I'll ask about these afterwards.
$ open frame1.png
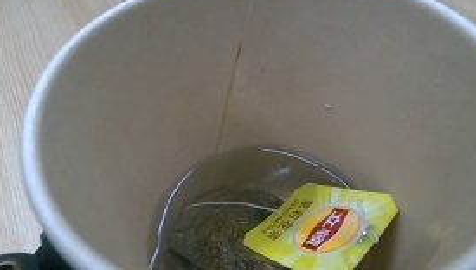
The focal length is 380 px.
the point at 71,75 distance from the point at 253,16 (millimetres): 48
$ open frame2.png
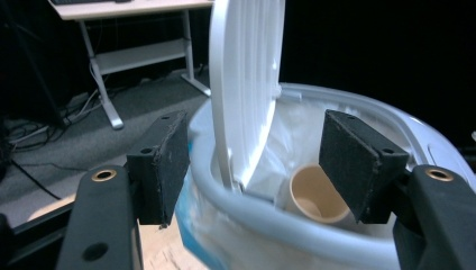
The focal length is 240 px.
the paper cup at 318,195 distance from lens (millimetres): 337
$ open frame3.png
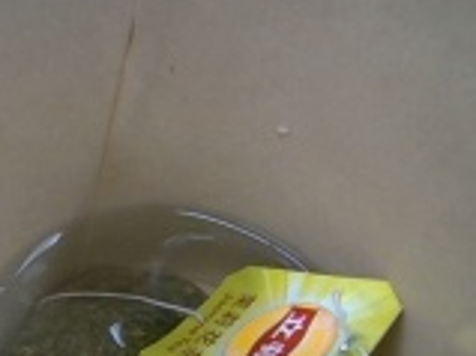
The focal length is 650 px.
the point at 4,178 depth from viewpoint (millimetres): 105
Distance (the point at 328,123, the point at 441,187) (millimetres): 21
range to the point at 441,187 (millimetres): 95
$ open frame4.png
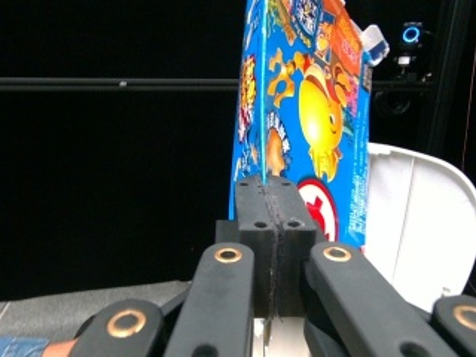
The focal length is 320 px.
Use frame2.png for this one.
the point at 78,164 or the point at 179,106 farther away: point at 179,106
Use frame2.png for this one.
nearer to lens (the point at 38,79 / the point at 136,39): point at 38,79
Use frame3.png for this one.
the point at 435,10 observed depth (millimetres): 90
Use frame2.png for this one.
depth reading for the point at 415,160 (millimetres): 192
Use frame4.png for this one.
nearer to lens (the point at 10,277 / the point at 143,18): point at 143,18
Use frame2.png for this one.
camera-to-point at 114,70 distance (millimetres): 1886
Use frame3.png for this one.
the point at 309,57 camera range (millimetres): 103
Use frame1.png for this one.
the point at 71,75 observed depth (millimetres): 76
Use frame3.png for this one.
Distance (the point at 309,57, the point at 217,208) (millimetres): 46
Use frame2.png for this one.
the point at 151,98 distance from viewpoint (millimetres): 2037
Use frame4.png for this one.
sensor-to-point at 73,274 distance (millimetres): 1313
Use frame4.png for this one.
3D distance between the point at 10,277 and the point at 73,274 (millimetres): 260
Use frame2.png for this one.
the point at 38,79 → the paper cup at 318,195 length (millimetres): 1496
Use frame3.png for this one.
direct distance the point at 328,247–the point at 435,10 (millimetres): 50
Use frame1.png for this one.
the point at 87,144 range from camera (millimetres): 79
